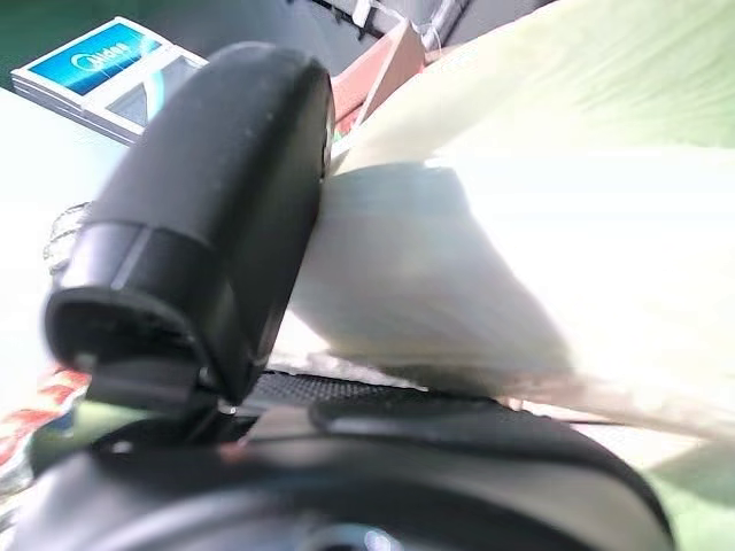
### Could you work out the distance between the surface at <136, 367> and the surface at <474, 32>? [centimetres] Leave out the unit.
185

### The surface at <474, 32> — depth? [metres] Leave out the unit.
1.46

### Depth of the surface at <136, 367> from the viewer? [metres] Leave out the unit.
0.05

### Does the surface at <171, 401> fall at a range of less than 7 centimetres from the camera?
yep

